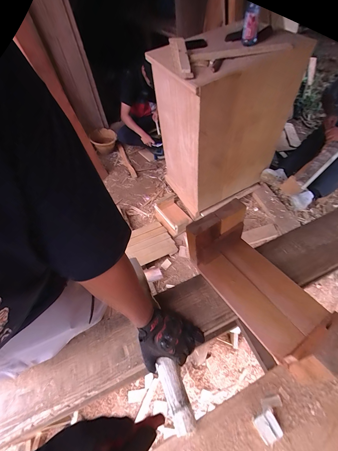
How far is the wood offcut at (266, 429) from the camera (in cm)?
42.3
